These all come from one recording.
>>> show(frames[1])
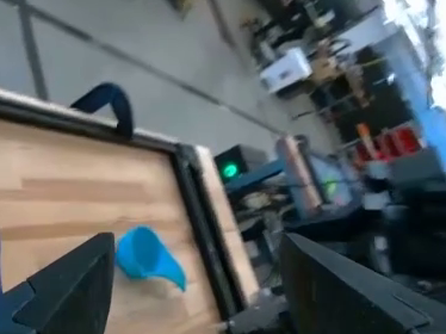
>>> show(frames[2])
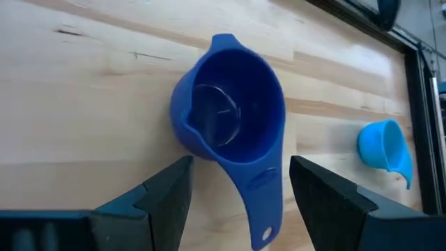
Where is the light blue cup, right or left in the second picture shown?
Right.
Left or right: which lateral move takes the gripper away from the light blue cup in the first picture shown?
Right.
